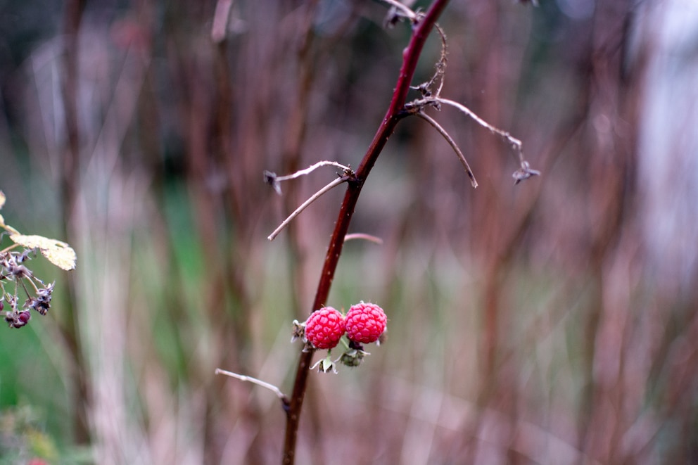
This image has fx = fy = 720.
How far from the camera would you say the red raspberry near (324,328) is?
275 mm
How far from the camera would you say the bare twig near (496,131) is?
284 mm
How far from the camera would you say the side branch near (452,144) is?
261 mm
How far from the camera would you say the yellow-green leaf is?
278 mm
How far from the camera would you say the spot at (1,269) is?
262 mm
